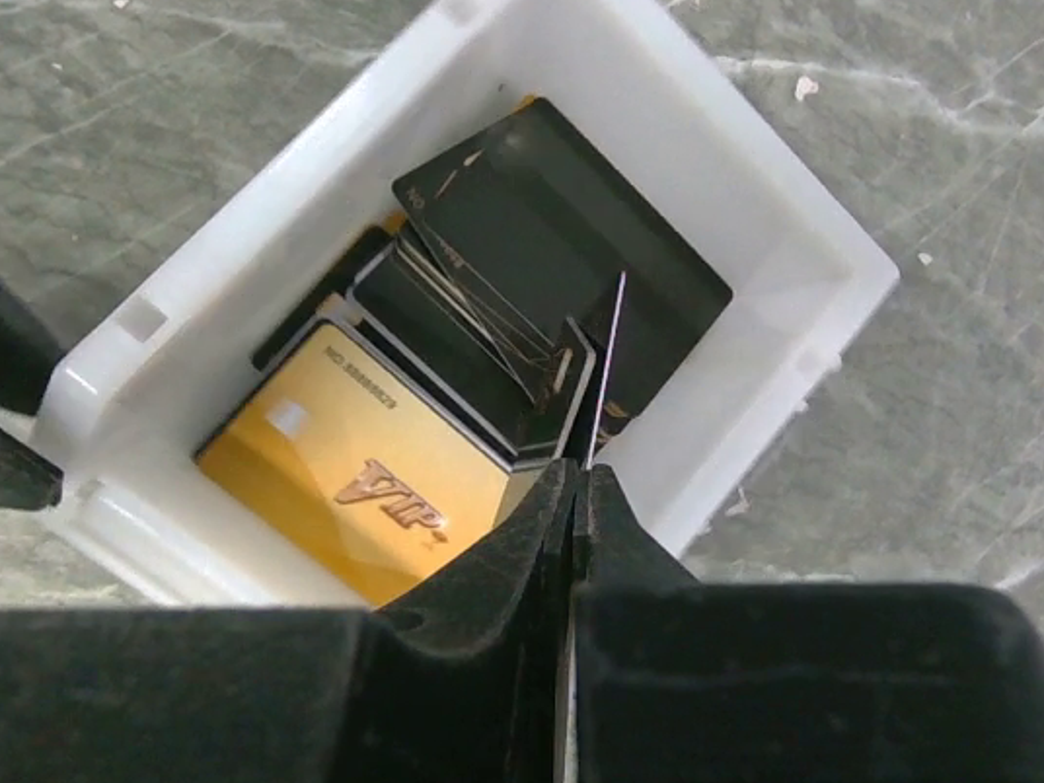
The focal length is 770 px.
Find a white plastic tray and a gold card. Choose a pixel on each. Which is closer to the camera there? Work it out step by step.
White plastic tray: at (550, 18), depth ≈ 18.2 cm
Gold card: at (334, 454), depth ≈ 21.8 cm
Depths: 18.2 < 21.8
Answer: white plastic tray
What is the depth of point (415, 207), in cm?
21.0
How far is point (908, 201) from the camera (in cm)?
28.0
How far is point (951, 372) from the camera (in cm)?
28.8
